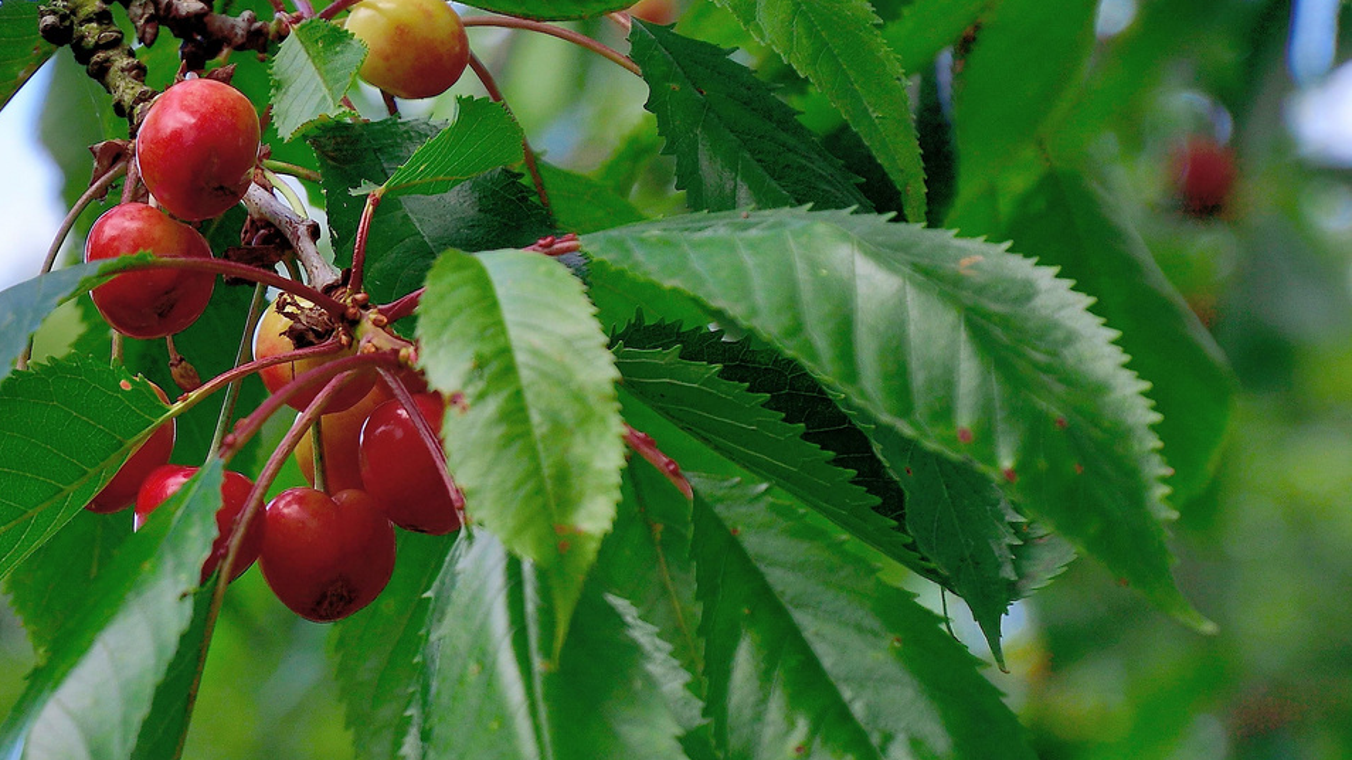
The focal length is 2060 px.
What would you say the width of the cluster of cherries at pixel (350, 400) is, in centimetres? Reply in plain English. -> The span of the cluster of cherries at pixel (350, 400) from edge to edge is 3.3 centimetres.
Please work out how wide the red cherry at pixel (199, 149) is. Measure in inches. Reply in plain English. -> Side to side, the width of the red cherry at pixel (199, 149) is about 0.6 inches.
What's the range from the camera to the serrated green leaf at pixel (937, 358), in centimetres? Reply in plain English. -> The serrated green leaf at pixel (937, 358) is at a depth of 18.9 centimetres.
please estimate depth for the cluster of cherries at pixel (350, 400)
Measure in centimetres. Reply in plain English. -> The cluster of cherries at pixel (350, 400) has a depth from the camera of 23.9 centimetres.
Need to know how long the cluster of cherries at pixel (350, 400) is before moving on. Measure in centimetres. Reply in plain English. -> From one end to the other, the cluster of cherries at pixel (350, 400) is roughly 5.8 centimetres.
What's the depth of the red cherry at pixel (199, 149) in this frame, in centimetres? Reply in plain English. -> From the lens, the red cherry at pixel (199, 149) is about 22.5 centimetres away.
